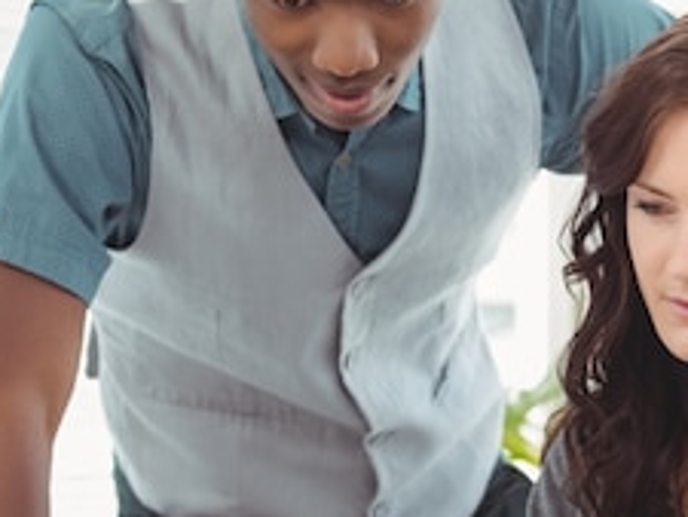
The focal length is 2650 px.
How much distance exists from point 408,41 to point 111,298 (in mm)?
542

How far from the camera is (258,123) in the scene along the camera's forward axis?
233 centimetres

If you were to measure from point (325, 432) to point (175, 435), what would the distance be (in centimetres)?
14

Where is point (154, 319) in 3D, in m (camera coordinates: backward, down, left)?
(-2.45, 0.06, 0.17)

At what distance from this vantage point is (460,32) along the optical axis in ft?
7.88

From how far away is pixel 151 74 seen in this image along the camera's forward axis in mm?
2312

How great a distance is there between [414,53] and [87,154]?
32 cm

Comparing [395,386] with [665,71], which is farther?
[395,386]

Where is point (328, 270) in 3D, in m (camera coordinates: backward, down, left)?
(-2.38, 0.01, 0.01)

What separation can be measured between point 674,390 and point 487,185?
1.33 ft

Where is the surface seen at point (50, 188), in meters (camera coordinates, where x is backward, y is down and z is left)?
(-2.18, -0.06, 0.24)

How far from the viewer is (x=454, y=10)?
2.41 meters

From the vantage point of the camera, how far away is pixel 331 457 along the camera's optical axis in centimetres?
245

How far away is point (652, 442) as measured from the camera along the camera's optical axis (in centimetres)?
203

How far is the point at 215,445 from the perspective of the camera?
247 centimetres

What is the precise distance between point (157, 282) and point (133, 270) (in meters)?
0.03

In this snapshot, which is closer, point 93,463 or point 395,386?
point 395,386

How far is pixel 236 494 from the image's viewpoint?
246 centimetres

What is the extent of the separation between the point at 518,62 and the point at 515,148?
78 mm

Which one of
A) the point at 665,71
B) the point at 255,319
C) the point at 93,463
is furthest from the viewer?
the point at 93,463

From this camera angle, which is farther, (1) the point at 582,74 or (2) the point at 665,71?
(1) the point at 582,74

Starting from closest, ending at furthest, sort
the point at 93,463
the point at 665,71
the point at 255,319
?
the point at 665,71
the point at 255,319
the point at 93,463

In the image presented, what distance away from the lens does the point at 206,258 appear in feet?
7.79
